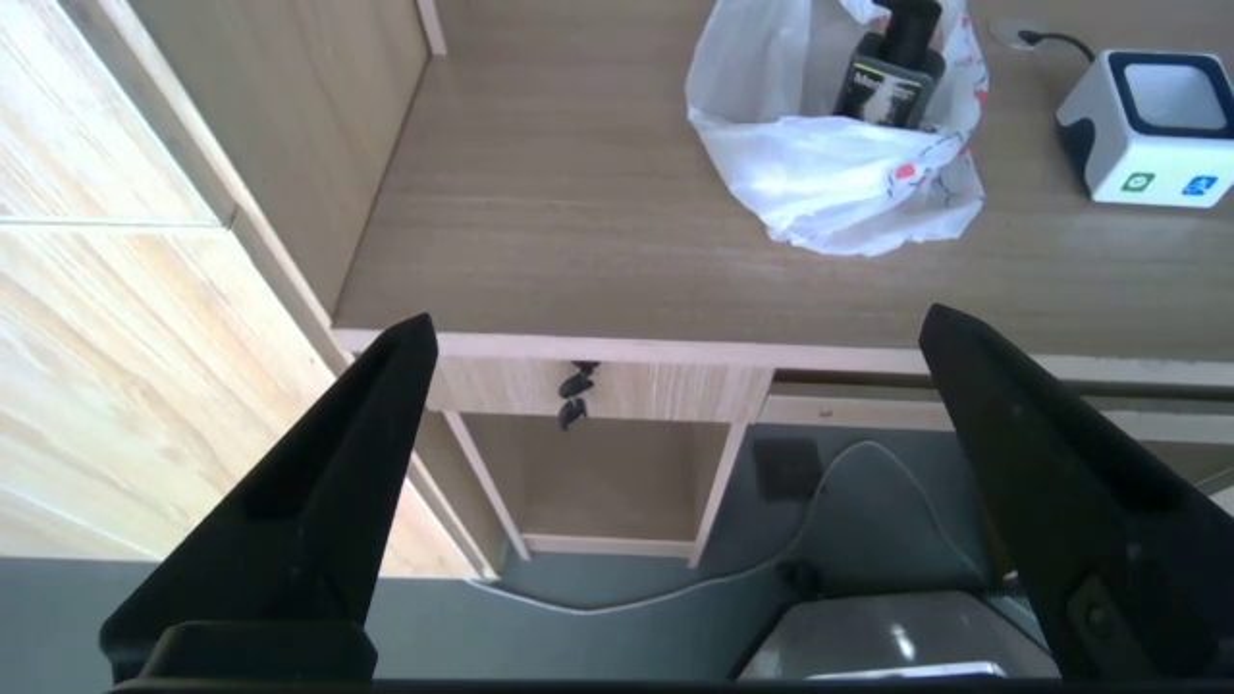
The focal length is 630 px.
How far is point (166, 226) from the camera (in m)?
0.33
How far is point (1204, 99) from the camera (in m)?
0.49
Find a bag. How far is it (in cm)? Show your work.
Pixel: (855, 186)
Edge pixels: (697, 128), (974, 128)
Size in the image = 974 - 697 = 277 px
True size ~ 20.7 cm
Depth = focal length * true size / size in the image = 630 * 20.7 / 277 = 47.1 cm
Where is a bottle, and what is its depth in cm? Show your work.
Pixel: (893, 76)
Edge pixels: (856, 47), (939, 78)
Size in the image = sqrt((939 - 856)**2 + (78 - 47)**2) = 89 px
True size ~ 6.2 cm
Depth = focal length * true size / size in the image = 630 * 6.2 / 89 = 43.9 cm
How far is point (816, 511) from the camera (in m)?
1.11
